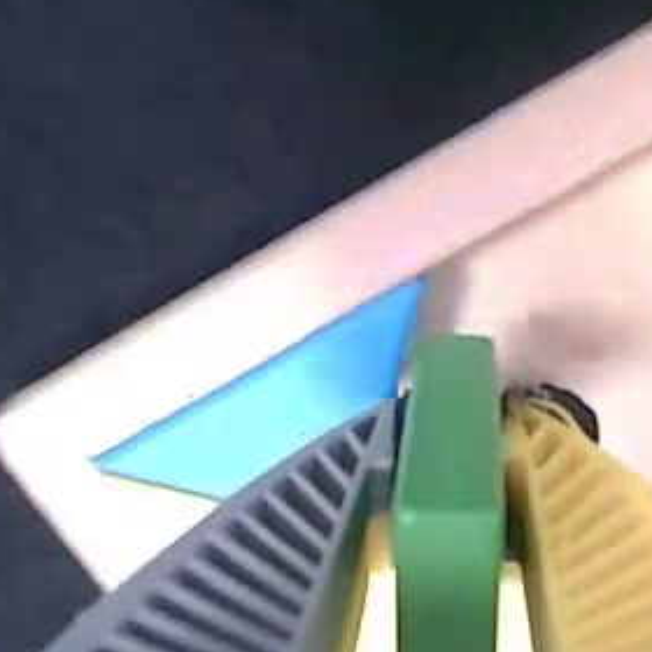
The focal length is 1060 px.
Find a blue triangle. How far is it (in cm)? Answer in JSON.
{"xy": [264, 408], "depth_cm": 12.4}
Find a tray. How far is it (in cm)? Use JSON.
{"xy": [632, 103], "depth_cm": 11.2}
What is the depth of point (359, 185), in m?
0.119
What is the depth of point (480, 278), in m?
0.121
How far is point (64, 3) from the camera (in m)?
0.114
